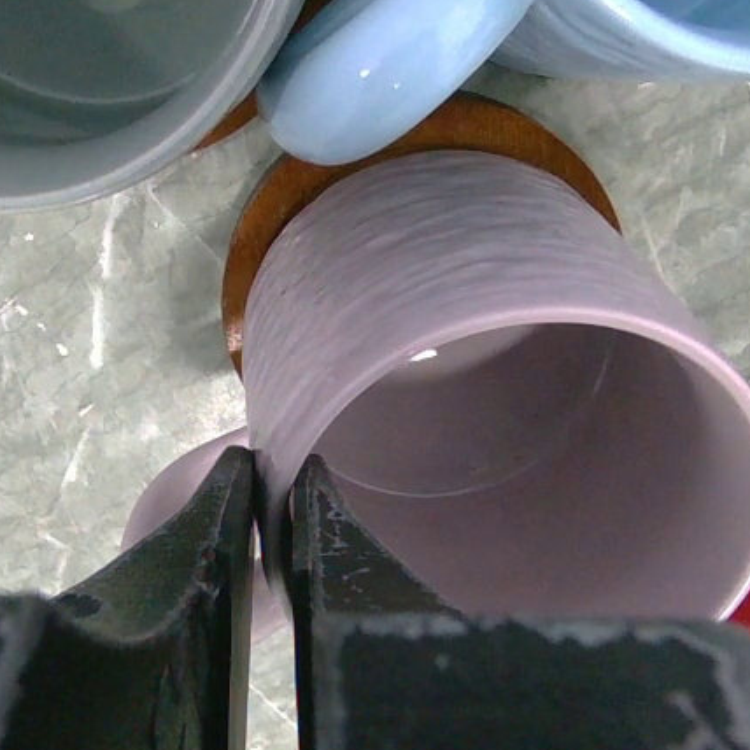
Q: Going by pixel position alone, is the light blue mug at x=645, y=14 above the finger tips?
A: Yes.
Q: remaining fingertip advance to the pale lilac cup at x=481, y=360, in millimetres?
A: In the gripper's forward direction, the gap from the tips to the pale lilac cup at x=481, y=360 measures 51 mm.
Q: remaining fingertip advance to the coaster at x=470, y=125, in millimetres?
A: In the gripper's forward direction, the gap from the tips to the coaster at x=470, y=125 measures 81 mm.
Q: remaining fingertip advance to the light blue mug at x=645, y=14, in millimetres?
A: In the gripper's forward direction, the gap from the tips to the light blue mug at x=645, y=14 measures 11 mm.
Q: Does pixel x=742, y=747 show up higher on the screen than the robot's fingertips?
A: No.
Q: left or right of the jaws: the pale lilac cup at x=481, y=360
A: The side of the gripper that the pale lilac cup at x=481, y=360 is on is the right.
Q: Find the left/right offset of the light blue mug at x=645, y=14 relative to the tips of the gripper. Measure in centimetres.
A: Relative to the jaws, the side-to-side position of the light blue mug at x=645, y=14 is 4.6 cm to the right.
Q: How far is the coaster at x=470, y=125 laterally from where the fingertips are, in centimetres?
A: The left/right displacement of the coaster at x=470, y=125 relative to the tool tip is 4.4 cm to the right.
